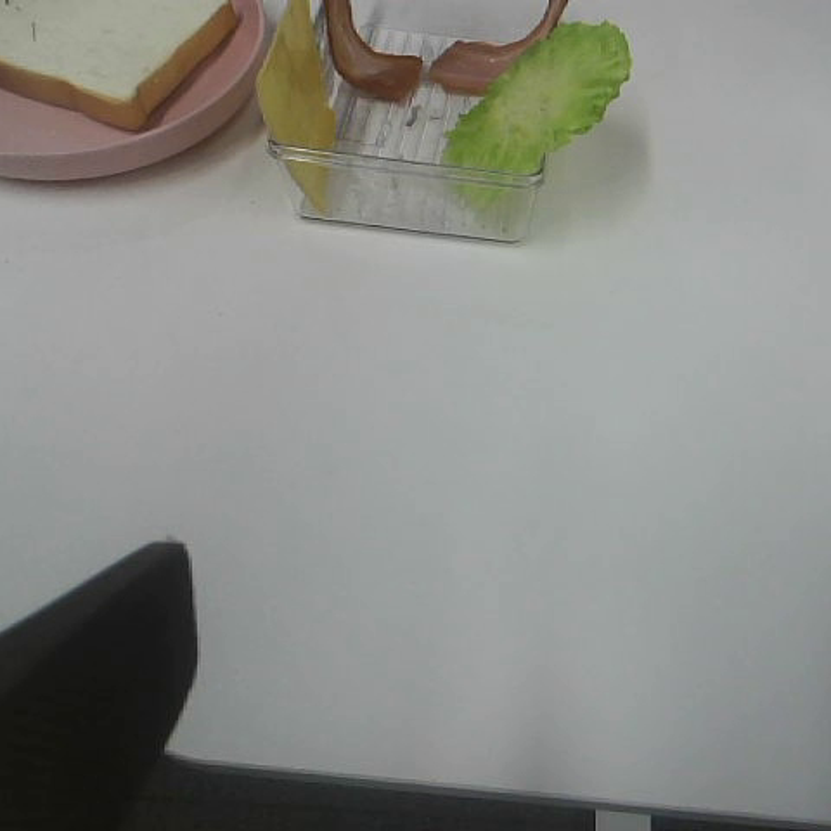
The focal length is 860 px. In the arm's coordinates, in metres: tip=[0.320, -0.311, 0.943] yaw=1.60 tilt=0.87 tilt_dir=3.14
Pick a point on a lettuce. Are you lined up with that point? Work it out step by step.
Lettuce: at (554, 94)
Spot straight below the gripper: (491, 763)
Error right in the image ≈ 0.027 m
Error up in the image ≈ 0.301 m
Image right, in the arm's axes = (cos(yaw), sin(yaw)) = (cos(1.60), sin(1.60)) = (-0.029, 1.000)
Image up, in the arm's axes = (-sin(yaw), cos(yaw)) = (-1.000, -0.029)
Move = error right × image right + error up × image up = 0.027 × (-0.029, 1.000) + 0.301 × (-1.000, -0.029) = (-0.302, 0.018) m
Goal = tip + move = (0.320, -0.311) + (-0.302, 0.018) = (0.018, -0.293) m
Length of the move = √((-0.302)² + 0.018²) = 0.303 m
Lined up (within 0.02 m)? 0.303 ≥ 0.02, so no
